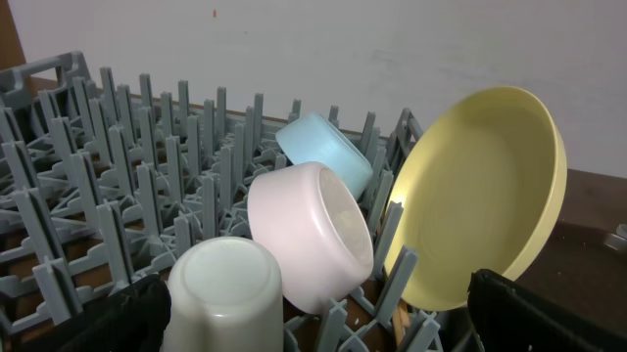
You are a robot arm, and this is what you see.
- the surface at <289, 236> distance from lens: 20.5 centimeters.
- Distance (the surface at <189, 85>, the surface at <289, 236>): 48.6 centimeters.
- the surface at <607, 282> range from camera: 36.4 centimeters.
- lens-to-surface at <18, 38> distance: 55.5 centimeters.
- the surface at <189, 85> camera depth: 58.7 centimeters.
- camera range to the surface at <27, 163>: 27.6 centimeters.
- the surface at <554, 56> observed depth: 53.6 centimeters.
